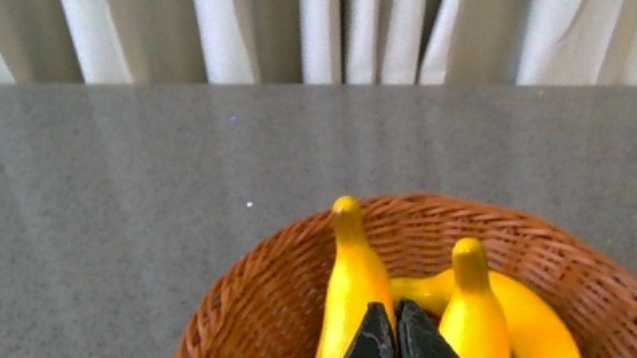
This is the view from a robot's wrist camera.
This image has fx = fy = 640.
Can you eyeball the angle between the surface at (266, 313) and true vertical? 24 deg
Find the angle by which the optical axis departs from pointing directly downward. 55 deg
